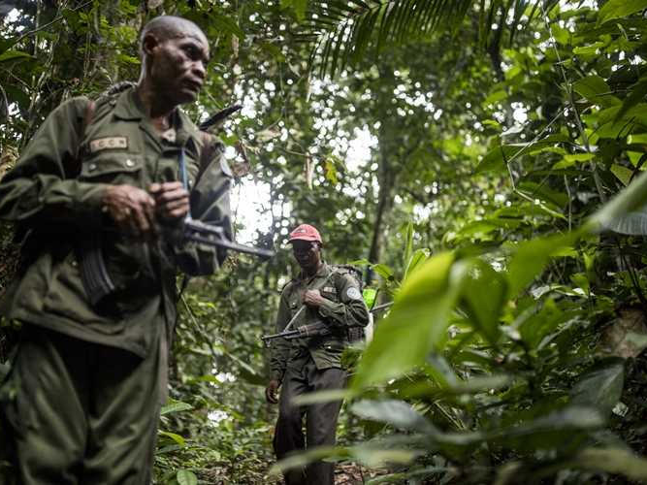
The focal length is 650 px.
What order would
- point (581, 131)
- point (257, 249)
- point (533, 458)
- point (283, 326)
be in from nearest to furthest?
point (257, 249) < point (533, 458) < point (581, 131) < point (283, 326)

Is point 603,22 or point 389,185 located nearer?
point 603,22

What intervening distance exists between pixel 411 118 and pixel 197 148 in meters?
8.01

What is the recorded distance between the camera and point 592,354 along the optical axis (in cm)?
213

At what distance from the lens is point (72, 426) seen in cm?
178

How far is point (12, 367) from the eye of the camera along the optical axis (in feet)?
6.11

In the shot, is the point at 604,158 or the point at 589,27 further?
the point at 589,27

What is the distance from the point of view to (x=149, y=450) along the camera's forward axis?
76.8 inches

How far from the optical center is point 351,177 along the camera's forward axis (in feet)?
31.7

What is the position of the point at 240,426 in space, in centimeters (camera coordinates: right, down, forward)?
(-108, 238, 844)

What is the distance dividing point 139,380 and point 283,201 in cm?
663

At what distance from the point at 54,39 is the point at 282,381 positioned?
9.90ft

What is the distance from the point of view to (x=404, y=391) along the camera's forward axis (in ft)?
5.34

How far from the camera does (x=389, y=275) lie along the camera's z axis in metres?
3.92

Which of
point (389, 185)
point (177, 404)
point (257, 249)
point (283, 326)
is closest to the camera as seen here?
point (257, 249)

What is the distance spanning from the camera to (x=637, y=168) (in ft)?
8.63

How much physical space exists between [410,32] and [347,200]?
6738mm

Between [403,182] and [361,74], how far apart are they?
1.91m

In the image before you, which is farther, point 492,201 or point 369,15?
point 492,201

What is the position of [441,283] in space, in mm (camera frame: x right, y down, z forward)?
(210, 73, 1169)

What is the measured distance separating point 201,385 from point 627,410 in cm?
463

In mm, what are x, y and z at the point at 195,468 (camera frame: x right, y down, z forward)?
(-879, 1554, 4468)

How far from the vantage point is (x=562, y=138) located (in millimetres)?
2862
